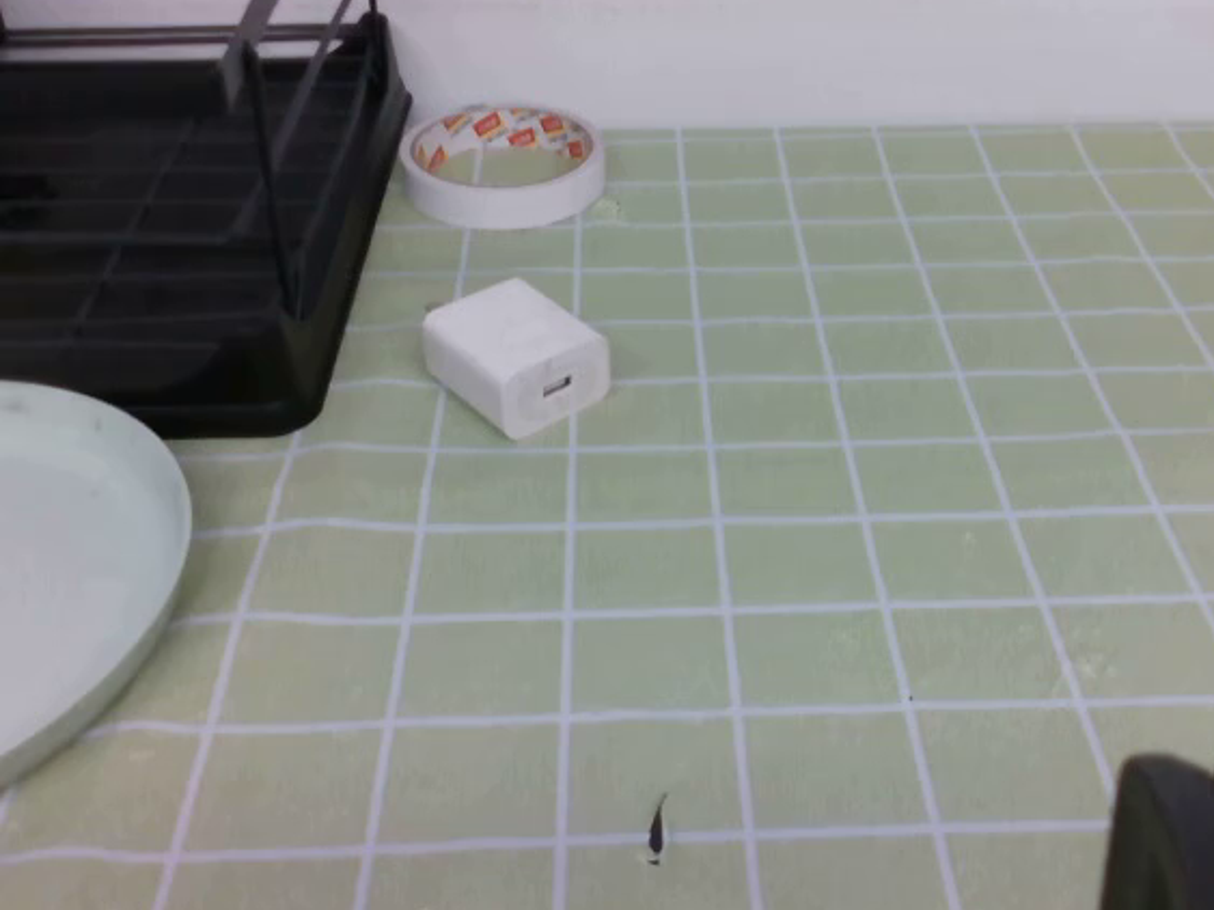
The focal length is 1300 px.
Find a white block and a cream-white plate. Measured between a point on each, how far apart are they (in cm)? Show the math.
White block: pixel (501, 346), depth ≈ 45.2 cm
Cream-white plate: pixel (93, 490), depth ≈ 43.2 cm
Offset across the image ≈ 13.9 cm
Depth offset = 45.2 - 43.2 = 2.0 cm
Straight-line distance = sqrt(offset across the image^2 + depth offset^2) = sqrt(13.9^2 + 2.0^2) = 14.0 cm
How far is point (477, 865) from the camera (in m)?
0.328
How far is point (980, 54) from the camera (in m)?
0.642
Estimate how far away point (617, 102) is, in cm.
65.2
